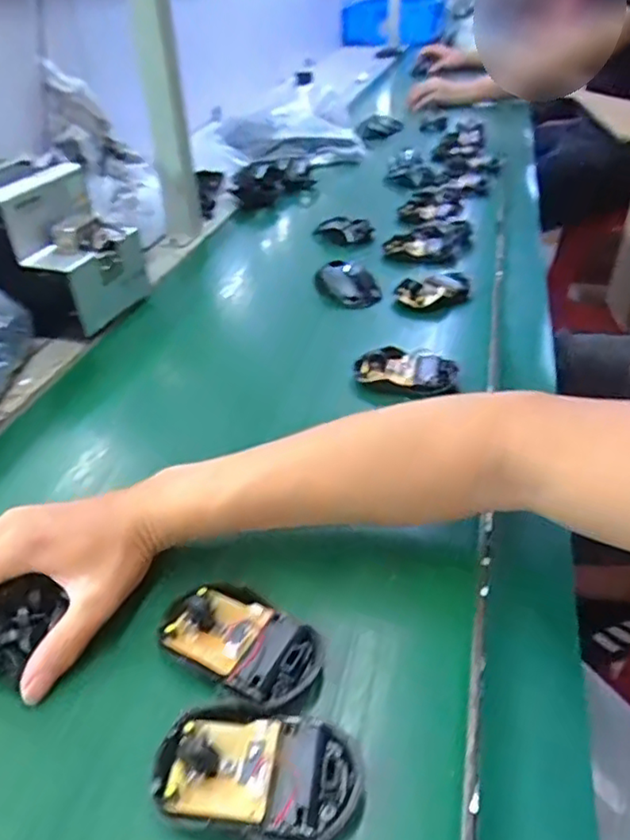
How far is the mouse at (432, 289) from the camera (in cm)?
70.3
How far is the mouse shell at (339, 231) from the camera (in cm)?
87.0
